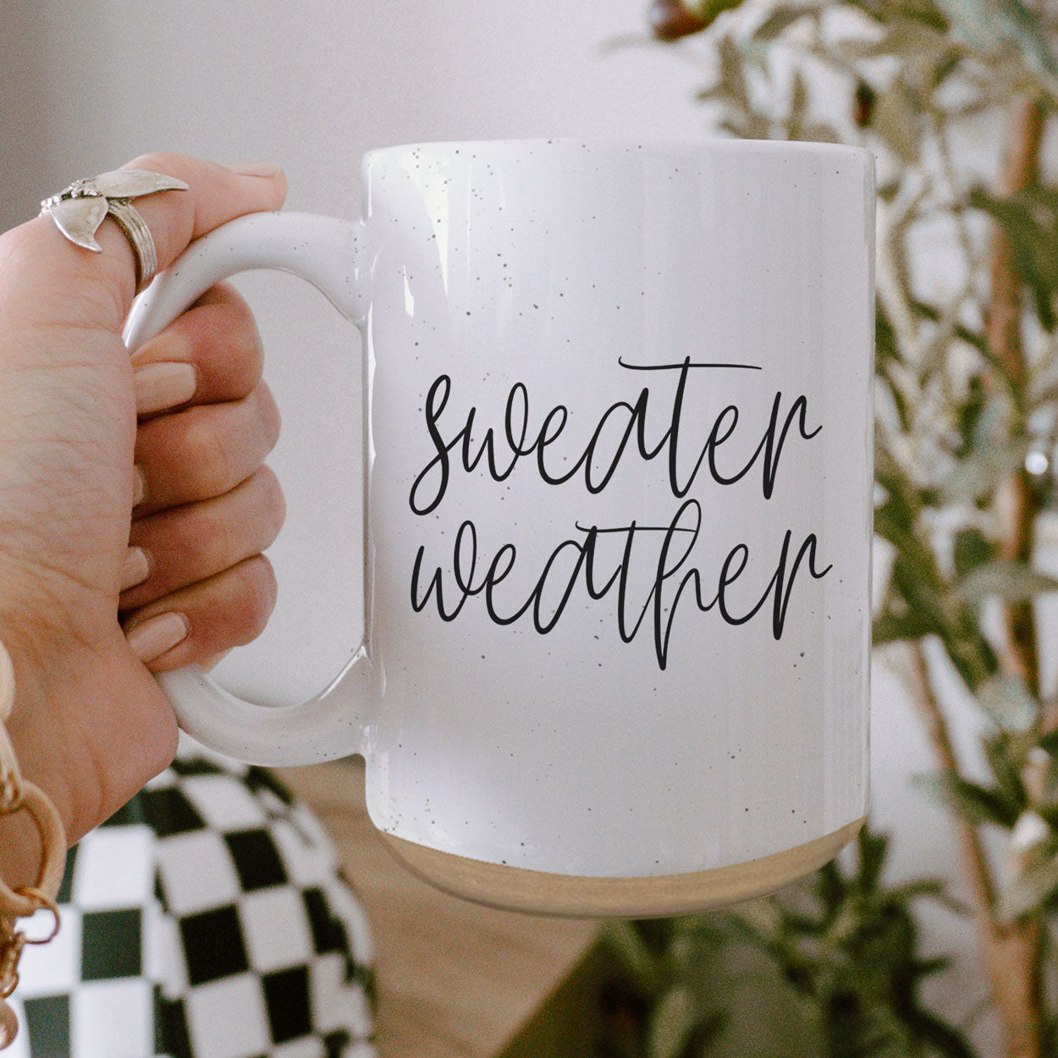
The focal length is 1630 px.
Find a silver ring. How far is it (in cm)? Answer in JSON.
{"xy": [118, 206], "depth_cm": 28.6}
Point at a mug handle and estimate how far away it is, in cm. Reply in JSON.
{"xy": [153, 314], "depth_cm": 27.9}
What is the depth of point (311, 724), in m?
0.284
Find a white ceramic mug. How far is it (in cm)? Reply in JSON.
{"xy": [597, 516], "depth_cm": 25.3}
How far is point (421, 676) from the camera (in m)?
0.267
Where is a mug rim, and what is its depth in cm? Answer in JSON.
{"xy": [634, 147], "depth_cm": 25.0}
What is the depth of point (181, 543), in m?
0.321
